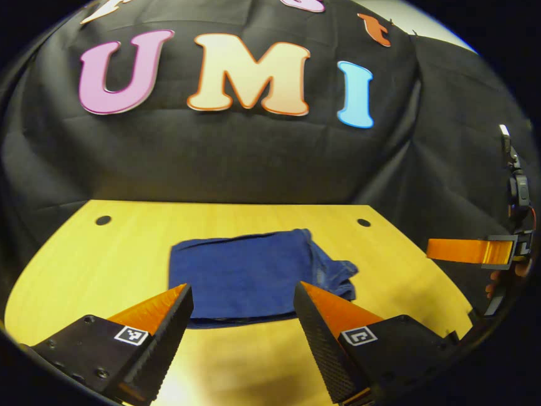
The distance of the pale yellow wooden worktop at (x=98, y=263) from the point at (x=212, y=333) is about 10.8 in.
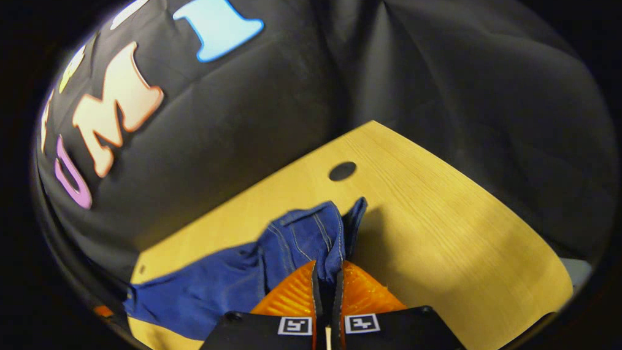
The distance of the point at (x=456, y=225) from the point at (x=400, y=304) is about 6.1 in.
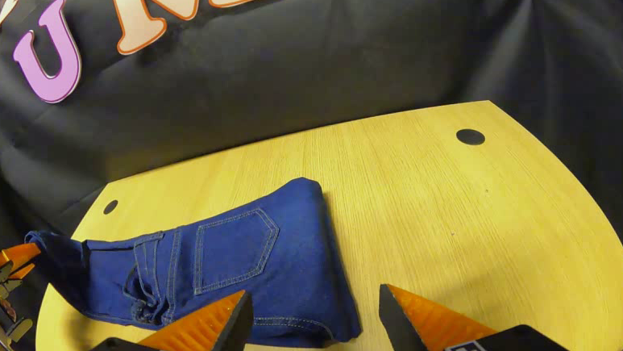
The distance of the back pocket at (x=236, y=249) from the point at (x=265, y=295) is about 3.6 in.
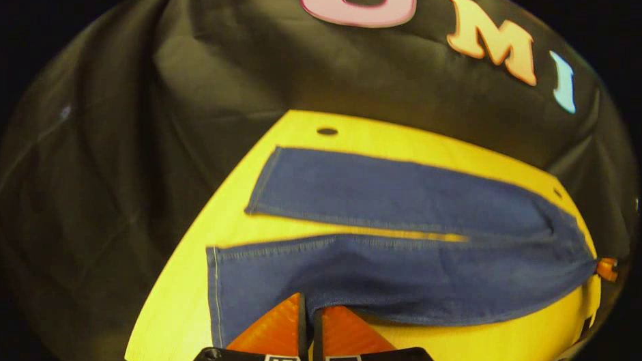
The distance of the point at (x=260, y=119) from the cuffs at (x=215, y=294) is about 22.2 in.
